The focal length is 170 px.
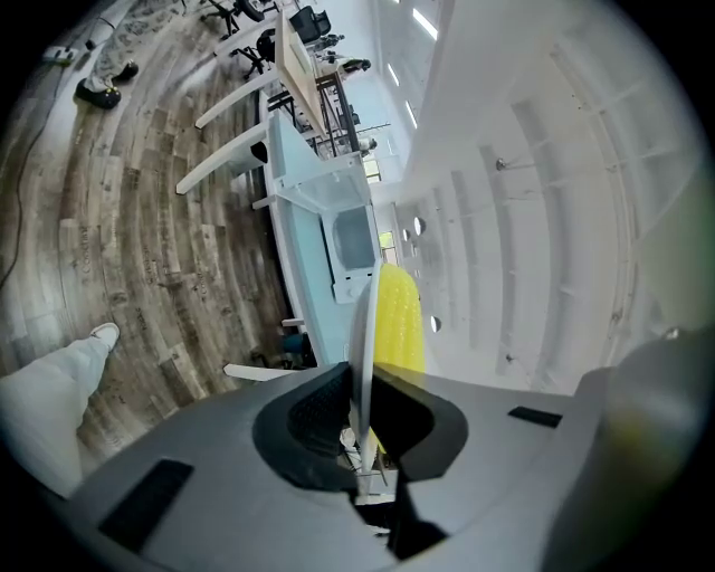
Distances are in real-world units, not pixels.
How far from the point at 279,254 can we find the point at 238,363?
1.057 metres

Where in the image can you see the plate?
(359,324)

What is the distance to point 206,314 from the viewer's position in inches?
30.86

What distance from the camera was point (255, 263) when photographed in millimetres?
1262

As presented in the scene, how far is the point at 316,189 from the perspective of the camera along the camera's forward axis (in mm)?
436

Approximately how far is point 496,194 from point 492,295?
2.368m

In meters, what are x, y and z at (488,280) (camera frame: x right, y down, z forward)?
(3.317, -0.082, 3.620)

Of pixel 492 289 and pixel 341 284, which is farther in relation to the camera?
pixel 492 289

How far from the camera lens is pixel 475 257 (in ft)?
13.184

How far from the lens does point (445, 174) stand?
4.182m

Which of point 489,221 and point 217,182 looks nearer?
point 217,182

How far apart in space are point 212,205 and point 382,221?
6.475 m

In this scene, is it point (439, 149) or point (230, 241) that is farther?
point (439, 149)

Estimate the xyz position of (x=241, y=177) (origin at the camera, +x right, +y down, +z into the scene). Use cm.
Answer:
(-98.5, -92.1, 114.0)

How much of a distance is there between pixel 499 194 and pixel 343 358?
423.8 cm

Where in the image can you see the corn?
(399,317)

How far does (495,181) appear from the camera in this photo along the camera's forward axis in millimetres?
2640

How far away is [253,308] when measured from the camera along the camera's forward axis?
1171 mm

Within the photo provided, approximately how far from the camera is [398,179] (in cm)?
509.5
